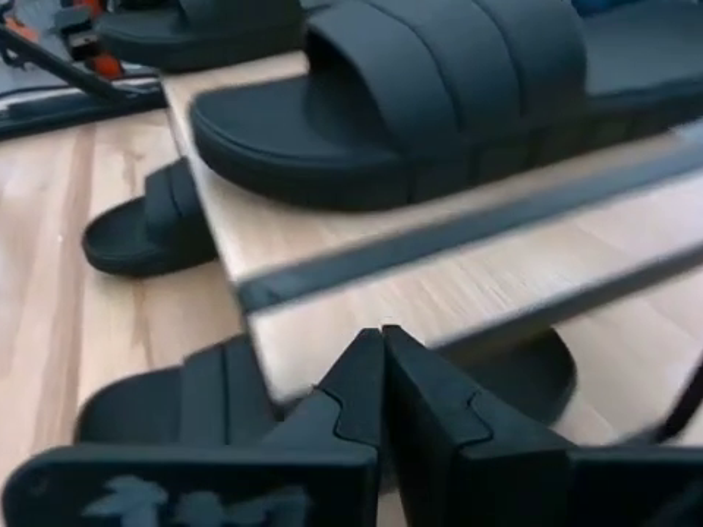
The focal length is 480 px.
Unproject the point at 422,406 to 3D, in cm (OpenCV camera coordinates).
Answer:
(1.1, 2.1, 7.1)

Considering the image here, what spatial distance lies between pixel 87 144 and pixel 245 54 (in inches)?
15.16

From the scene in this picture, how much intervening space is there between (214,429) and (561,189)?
0.18m

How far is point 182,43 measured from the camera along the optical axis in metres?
0.29

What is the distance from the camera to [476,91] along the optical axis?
156mm

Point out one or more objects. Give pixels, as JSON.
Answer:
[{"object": "plank", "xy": [448, 278]}]

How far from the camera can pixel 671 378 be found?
0.29 m

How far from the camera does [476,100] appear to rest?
0.16 metres

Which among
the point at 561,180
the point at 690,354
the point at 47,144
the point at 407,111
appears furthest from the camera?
the point at 47,144

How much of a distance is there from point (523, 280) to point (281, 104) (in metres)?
0.11

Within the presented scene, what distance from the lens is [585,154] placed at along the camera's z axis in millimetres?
190

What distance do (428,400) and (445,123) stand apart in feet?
0.37

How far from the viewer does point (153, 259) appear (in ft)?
1.20

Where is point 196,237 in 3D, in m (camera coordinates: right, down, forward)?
(-0.121, -0.020, 0.363)

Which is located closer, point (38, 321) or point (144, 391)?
point (144, 391)

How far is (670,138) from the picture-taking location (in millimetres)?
195

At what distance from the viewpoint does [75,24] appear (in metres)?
0.41

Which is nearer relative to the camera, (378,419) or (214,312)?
(378,419)
